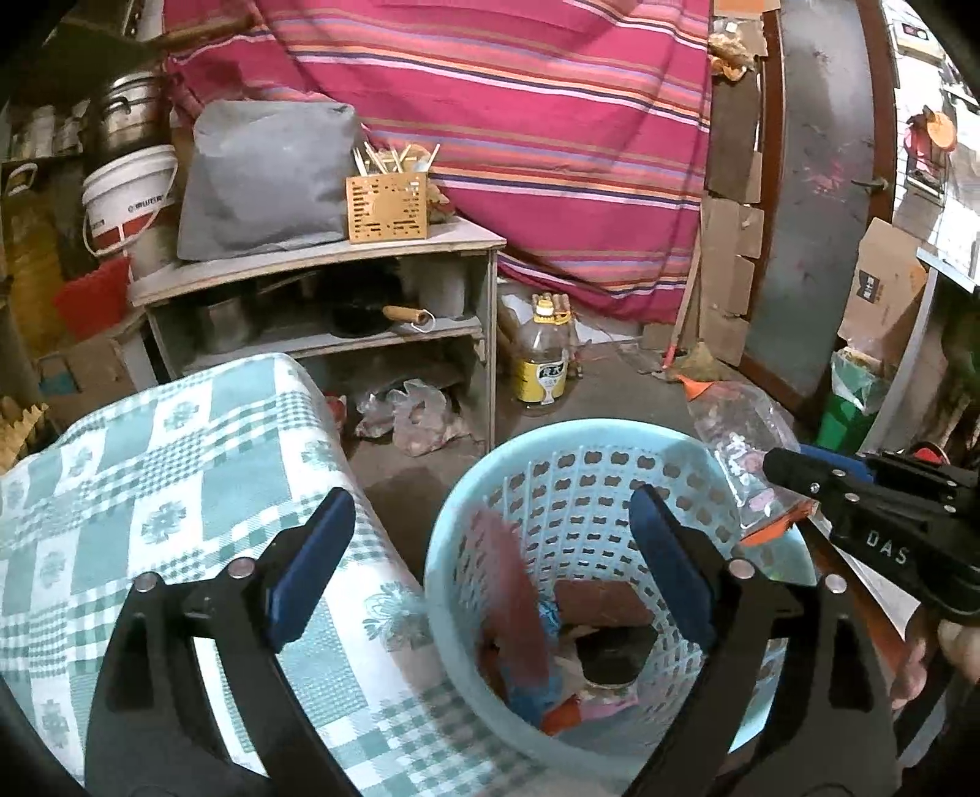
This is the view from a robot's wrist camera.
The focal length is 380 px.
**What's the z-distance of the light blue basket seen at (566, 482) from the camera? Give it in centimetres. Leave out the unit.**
30.0

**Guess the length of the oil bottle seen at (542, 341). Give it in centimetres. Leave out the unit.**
33.3

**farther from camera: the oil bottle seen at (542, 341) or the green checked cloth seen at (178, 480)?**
oil bottle

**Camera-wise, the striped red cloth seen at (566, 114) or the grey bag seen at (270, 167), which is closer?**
grey bag

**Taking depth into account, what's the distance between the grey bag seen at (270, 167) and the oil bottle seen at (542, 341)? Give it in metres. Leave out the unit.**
0.822

